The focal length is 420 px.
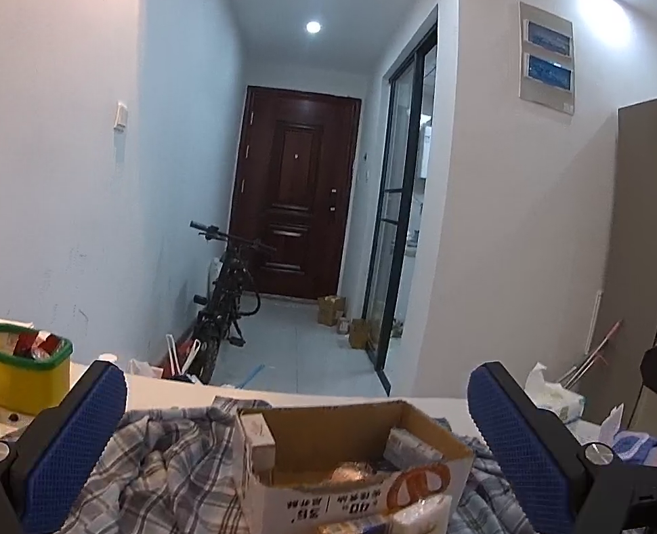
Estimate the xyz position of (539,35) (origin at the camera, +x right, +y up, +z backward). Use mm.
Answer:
(1023, 1065, -1563)

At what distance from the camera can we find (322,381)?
2530mm

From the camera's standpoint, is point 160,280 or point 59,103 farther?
point 160,280

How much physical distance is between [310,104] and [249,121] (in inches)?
26.33

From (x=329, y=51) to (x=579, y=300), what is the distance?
2999 millimetres

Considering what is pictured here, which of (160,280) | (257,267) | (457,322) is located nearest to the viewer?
(457,322)

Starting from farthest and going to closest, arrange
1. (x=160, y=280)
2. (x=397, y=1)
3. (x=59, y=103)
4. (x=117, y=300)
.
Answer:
(x=397, y=1) → (x=160, y=280) → (x=117, y=300) → (x=59, y=103)

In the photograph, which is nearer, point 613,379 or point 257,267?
point 613,379

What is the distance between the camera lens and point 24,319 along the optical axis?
84.5 centimetres

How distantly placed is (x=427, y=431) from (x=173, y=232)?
2046 mm

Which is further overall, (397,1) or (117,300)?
(397,1)

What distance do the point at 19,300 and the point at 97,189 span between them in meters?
0.513

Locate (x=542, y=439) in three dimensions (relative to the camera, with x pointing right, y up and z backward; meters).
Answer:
(0.046, -0.037, -0.076)

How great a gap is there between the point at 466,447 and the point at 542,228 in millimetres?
1607

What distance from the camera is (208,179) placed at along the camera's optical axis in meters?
2.938

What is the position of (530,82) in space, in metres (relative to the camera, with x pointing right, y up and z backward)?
(0.935, 0.817, -1.599)

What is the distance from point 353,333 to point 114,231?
2248 mm

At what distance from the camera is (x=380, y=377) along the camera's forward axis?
2.682 meters

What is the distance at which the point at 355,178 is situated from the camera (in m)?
4.235

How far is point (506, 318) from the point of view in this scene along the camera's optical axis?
175.4cm

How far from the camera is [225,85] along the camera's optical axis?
2.956m

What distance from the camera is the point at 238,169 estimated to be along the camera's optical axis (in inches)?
164.96

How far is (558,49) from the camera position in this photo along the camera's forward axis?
5.182ft
